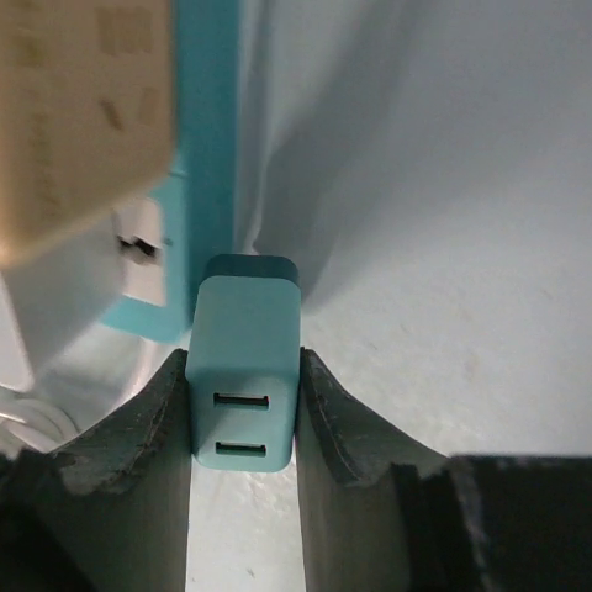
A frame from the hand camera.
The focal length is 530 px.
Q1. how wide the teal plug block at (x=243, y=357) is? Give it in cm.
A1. My estimate is 2.5 cm.

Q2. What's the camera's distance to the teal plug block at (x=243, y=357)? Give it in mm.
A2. Depth: 120 mm.

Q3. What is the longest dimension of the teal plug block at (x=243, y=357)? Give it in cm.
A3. That's around 5.6 cm.

